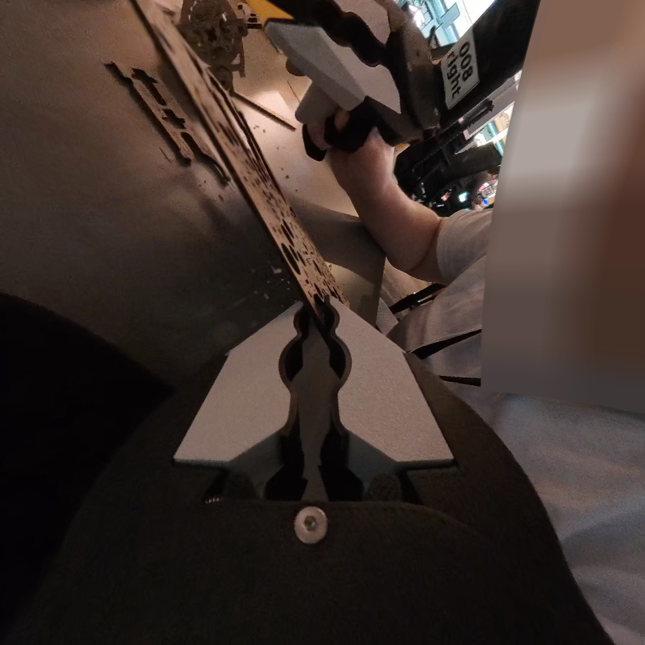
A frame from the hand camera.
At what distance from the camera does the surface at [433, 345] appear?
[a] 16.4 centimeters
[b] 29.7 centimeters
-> b
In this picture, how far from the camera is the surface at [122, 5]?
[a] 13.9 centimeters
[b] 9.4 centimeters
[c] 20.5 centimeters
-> c
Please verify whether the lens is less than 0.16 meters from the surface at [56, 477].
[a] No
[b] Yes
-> b
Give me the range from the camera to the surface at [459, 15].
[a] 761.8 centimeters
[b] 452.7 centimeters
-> b
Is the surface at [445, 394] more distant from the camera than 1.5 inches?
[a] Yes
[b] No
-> a
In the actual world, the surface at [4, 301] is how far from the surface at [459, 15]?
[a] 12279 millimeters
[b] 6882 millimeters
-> b
